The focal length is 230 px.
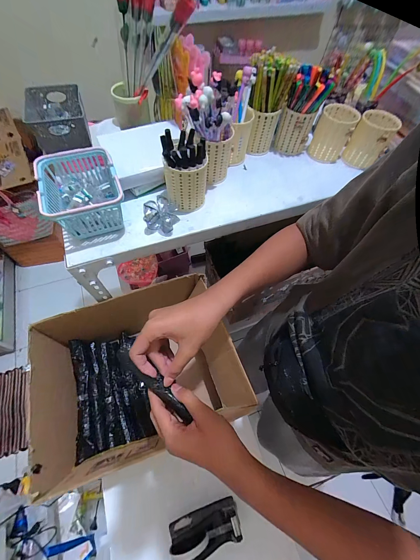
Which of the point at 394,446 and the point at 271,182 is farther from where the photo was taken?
the point at 271,182

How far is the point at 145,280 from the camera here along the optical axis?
0.82 m

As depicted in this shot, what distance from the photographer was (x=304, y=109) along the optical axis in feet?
1.73

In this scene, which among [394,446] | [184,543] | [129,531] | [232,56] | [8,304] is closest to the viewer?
[394,446]

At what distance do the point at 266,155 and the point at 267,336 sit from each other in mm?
470

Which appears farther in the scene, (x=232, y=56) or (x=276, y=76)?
(x=232, y=56)

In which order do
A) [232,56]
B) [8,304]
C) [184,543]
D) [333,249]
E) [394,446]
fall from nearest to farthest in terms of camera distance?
[394,446] → [333,249] → [184,543] → [8,304] → [232,56]

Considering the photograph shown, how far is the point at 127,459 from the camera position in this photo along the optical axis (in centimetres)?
42.0

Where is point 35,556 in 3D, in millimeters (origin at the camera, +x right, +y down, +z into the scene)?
(-569, 902, 761)

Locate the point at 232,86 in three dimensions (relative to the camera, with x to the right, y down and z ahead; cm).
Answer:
(4.2, -35.3, 42.5)

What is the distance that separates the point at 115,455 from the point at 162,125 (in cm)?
69.5

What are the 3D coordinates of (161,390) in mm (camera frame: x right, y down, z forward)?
(-71, 161, 340)

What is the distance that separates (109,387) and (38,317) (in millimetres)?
1245

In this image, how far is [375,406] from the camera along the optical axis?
0.985 ft

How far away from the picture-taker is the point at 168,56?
0.43 m

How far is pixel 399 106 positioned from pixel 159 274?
822mm

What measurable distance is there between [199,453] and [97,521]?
1.21 m

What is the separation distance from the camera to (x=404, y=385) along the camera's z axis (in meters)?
0.27

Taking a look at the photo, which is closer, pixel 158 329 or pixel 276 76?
pixel 158 329

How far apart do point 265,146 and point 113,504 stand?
3.091ft

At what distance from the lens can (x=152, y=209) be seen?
1.463ft

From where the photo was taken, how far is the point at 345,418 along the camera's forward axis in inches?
13.80

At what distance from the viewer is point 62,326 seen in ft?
1.79
